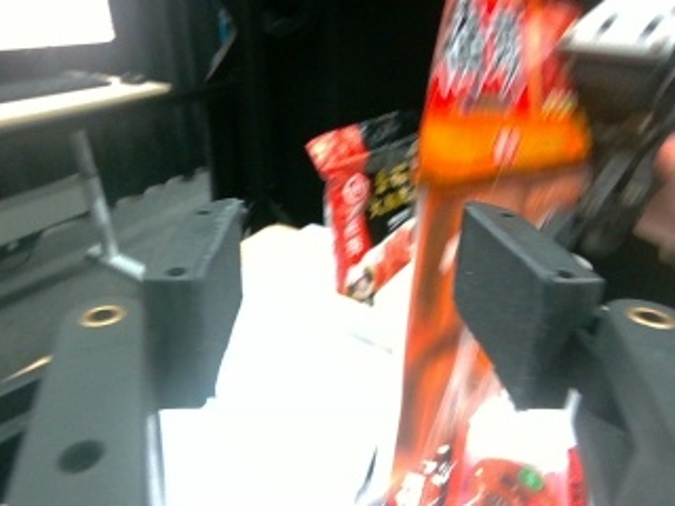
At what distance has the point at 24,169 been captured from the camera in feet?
6.359

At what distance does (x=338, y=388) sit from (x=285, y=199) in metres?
1.298

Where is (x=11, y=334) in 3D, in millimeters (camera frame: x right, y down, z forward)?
(-1110, 277, 1512)

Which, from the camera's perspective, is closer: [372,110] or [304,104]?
[372,110]

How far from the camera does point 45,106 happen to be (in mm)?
1138

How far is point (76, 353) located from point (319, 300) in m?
0.498

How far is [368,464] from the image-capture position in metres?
0.364

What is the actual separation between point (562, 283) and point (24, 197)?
1.889 m

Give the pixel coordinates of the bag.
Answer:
(496, 95)

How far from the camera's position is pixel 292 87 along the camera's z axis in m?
1.485

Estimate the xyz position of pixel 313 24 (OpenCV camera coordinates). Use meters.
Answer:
(-0.073, -0.679, 1.354)

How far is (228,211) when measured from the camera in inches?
3.98

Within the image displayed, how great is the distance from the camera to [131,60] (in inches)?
86.28

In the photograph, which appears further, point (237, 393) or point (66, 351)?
point (237, 393)

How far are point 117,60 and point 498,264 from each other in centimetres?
248.1

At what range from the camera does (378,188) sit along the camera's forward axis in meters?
0.466

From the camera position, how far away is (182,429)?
0.393 metres

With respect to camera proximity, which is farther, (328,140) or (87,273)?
(87,273)
